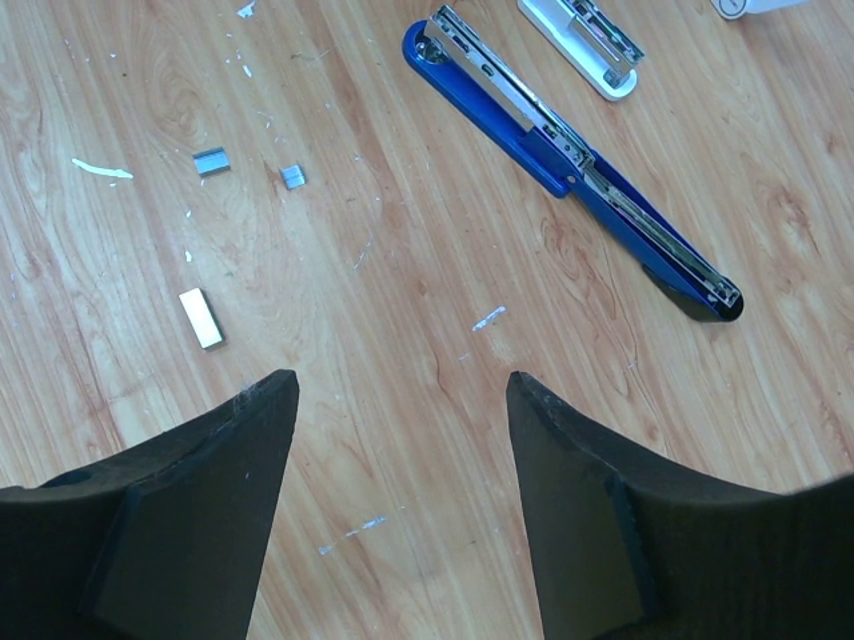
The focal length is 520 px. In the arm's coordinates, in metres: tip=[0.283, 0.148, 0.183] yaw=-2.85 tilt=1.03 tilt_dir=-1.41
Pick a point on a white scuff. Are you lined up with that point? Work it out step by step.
White scuff: at (87, 167)
Where the gripper would land if it went straight down: (350, 390)
Offset right in the image ≈ -0.158 m
Offset up in the image ≈ 0.129 m
Image right, in the arm's axes = (cos(yaw), sin(yaw)) = (cos(-2.85), sin(-2.85)) = (-0.958, -0.287)
Image up, in the arm's axes = (-sin(yaw), cos(yaw)) = (0.287, -0.958)
Move = offset right × image right + offset up × image up = -0.158 × (-0.958, -0.287) + 0.129 × (0.287, -0.958) = (0.188, -0.078) m
New position = tip + move = (0.283, 0.148) + (0.188, -0.078) = (0.471, 0.070) m
Length of the move = √(0.188² + (-0.078)²) = 0.204 m
Lined up (within 0.02 m)? 0.204 ≥ 0.02, so no
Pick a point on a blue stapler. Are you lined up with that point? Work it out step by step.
Blue stapler: at (443, 47)
Where the gripper would land if it went straight down: (350, 390)
Offset right in the image ≈ 0.052 m
Offset up in the image ≈ 0.219 m
Image right, in the arm's axes = (cos(yaw), sin(yaw)) = (cos(-2.85), sin(-2.85)) = (-0.958, -0.287)
Image up, in the arm's axes = (-sin(yaw), cos(yaw)) = (0.287, -0.958)
Move = offset right × image right + offset up × image up = 0.052 × (-0.958, -0.287) + 0.219 × (0.287, -0.958) = (0.013, -0.225) m
New position = tip + move = (0.283, 0.148) + (0.013, -0.225) = (0.296, -0.077) m
Length of the move = √(0.013² + (-0.225)²) = 0.225 m
Lined up (within 0.02 m)? 0.225 ≥ 0.02, so no
